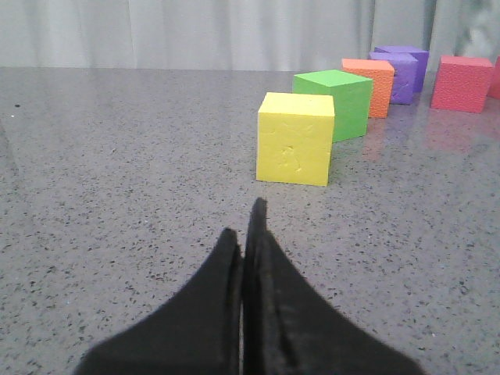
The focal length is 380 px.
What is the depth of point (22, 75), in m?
0.681
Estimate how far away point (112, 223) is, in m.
0.269
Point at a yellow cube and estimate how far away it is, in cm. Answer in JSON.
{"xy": [295, 121], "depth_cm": 30.0}
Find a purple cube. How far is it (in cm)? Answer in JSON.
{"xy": [405, 64], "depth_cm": 51.2}
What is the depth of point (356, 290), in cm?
21.3
